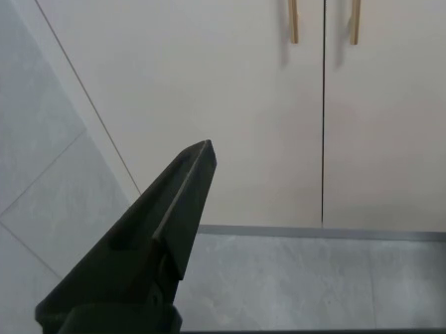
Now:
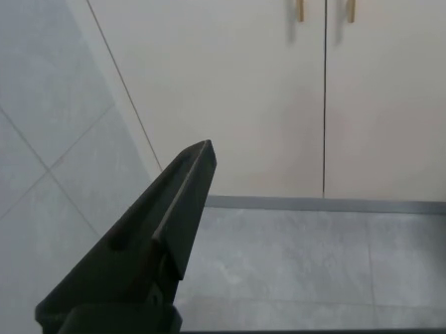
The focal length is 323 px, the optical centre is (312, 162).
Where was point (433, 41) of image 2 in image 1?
out of view
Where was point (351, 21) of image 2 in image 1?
[354, 42]
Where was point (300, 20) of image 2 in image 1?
[294, 40]
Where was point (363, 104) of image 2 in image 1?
[366, 132]
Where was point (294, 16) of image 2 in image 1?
[287, 35]
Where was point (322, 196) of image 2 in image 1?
[320, 226]
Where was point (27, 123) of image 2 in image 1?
out of view
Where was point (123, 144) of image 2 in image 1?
[96, 175]
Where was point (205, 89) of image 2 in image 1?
[186, 116]
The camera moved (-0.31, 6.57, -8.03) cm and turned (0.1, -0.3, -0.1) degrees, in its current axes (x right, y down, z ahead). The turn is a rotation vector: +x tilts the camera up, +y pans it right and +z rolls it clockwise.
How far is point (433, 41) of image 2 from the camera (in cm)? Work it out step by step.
Match in image 1: out of view, so can't triangulate
Estimated depth ≈ 56.1 cm
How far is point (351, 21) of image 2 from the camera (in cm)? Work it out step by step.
Match in image 1: (354, 42)
Lens distortion: small
Corrected for the turn = (354, 42) rotated by (-0.1, 0.3, 0.1) degrees = (356, 43)
Parallax in y = 43 − 21 = 22 px
Pixels from centre = 43 − 162 = -119 px
Depth = (focal length × move down − pixels from centre × move ahead) ÷ parallax = (323 × 6.57 − (-119) × (-8.03)) ÷ 22 = (2122.11 − 955.57) ÷ 22 = 1166.54 ÷ 22 = 53.0 cm
